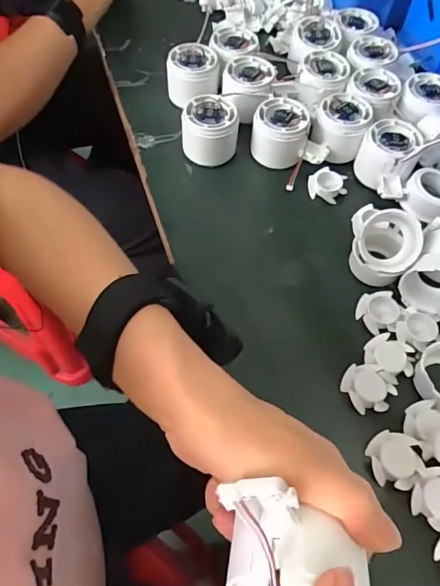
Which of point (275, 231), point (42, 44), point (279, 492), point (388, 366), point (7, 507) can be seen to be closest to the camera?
point (279, 492)

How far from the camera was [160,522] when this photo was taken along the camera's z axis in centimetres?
50.3

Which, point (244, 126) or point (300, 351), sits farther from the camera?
point (244, 126)

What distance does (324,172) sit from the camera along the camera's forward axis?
484 mm

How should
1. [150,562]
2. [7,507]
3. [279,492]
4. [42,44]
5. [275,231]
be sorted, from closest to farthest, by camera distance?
[279,492]
[7,507]
[275,231]
[42,44]
[150,562]

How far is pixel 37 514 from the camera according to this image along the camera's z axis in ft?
0.760

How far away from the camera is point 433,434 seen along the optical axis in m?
0.335

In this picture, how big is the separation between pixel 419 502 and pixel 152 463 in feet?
0.965

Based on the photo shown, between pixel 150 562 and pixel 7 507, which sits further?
pixel 150 562

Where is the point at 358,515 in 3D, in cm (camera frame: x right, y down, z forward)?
(5.6, 9.1, 18.5)

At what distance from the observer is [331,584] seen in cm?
16.1

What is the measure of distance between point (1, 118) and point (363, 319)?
1.544ft

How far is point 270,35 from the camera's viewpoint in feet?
1.982

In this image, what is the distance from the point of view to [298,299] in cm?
41.8

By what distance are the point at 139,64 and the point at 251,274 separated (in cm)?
33.2

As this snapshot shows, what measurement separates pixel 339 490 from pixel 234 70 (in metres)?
0.457

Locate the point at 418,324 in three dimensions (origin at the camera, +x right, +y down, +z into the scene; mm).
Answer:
(176, 28, 402)

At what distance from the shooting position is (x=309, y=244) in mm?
445

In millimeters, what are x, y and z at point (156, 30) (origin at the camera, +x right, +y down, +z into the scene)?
(-100, -417, 722)

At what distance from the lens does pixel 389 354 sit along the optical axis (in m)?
0.385

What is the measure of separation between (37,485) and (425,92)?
20.72 inches

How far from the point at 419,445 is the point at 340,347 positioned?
0.097 m

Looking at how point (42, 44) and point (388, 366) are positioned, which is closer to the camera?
point (388, 366)
